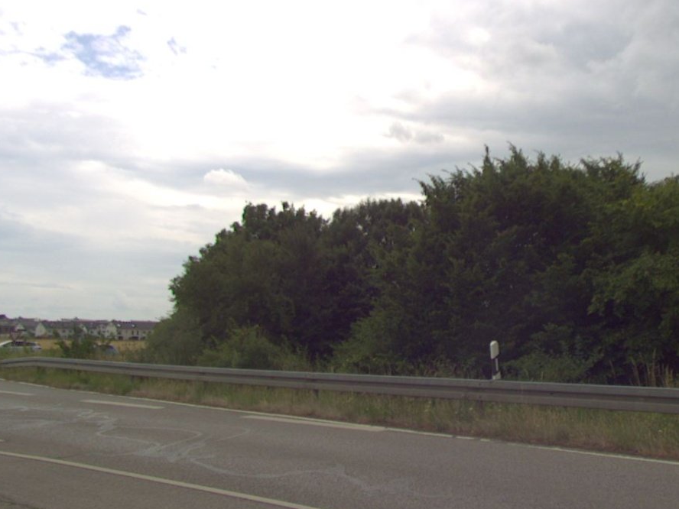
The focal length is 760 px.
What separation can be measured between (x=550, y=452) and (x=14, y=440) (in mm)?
7591

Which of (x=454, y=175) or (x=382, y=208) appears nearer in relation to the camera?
(x=454, y=175)

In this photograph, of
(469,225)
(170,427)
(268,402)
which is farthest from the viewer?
(469,225)

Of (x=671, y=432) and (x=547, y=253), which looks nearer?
(x=671, y=432)

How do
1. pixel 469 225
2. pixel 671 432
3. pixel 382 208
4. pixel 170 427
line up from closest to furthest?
pixel 671 432, pixel 170 427, pixel 469 225, pixel 382 208

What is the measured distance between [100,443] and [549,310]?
1138cm

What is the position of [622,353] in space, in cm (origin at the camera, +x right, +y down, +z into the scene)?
(785, 265, 2046)

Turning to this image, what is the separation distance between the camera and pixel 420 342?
20.6 metres

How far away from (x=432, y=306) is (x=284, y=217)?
83.7 feet

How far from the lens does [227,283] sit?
2935 cm

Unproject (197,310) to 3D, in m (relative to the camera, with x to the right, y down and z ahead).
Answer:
(-5.27, 2.07, 29.05)

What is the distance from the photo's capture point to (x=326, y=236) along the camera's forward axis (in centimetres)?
4095

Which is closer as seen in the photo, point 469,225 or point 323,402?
point 323,402

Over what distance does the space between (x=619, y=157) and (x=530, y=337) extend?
8.36 metres

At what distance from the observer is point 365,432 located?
11.1 metres

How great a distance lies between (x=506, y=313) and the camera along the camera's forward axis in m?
19.1

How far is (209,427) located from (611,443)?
6257 millimetres

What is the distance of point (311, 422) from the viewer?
1265cm

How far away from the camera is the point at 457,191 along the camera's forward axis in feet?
70.9

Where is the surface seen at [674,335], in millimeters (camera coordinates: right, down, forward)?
(7797, 1796, 17132)

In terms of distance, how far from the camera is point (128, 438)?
1115cm

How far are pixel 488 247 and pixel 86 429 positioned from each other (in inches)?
436

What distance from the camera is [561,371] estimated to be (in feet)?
49.4
